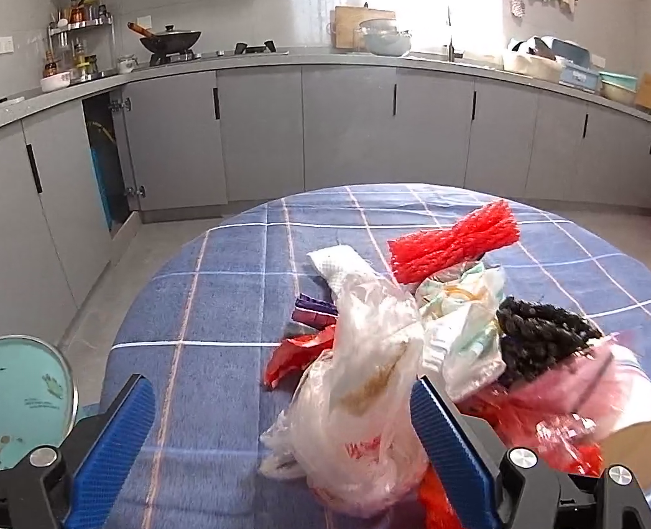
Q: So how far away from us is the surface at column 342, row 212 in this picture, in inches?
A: Close to 17.9 inches.
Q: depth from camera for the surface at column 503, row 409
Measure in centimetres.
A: It's roughly 14.6 centimetres from the lens.
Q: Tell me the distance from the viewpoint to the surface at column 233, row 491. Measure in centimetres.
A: 16.3 centimetres or so.
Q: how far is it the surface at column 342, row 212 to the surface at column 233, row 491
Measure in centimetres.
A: approx 34.6 centimetres
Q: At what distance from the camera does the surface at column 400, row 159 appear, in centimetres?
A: 181.5 centimetres.
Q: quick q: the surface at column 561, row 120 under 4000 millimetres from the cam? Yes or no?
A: yes
